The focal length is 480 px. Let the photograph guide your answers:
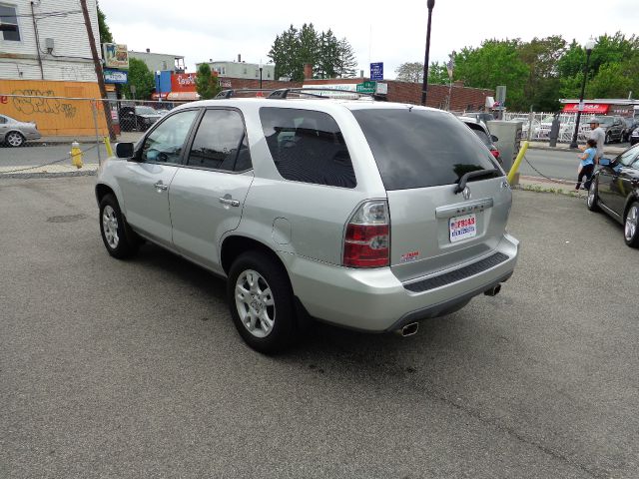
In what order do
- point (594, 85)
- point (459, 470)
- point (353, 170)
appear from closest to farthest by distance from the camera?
point (459, 470) → point (353, 170) → point (594, 85)

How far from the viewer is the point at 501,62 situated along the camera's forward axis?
67250mm

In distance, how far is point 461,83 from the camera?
68750 millimetres

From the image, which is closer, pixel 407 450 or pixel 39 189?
pixel 407 450

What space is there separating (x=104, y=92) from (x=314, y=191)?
80.9 feet

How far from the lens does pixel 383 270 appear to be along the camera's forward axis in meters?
2.88

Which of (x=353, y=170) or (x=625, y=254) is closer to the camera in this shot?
(x=353, y=170)

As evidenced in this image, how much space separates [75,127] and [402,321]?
25109 mm

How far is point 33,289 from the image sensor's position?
4754 millimetres

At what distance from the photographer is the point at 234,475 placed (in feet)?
7.93

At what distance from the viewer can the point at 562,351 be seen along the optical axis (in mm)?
3783

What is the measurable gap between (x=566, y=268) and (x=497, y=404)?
347cm

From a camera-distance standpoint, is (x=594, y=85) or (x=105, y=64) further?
(x=594, y=85)

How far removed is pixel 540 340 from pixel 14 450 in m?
3.75

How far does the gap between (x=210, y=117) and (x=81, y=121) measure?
23086 mm

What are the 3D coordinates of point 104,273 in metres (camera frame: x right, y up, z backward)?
(-2.37, -0.38, -5.26)

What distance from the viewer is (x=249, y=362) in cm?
348

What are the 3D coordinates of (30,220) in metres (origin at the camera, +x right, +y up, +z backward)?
(-4.69, 0.32, -7.75)

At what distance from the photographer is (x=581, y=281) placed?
542cm

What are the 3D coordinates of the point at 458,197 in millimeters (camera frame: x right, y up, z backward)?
(940, 286, -3223)

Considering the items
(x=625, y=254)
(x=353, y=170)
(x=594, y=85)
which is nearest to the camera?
(x=353, y=170)

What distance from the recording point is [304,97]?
13.8 ft

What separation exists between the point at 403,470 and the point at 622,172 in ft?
23.5
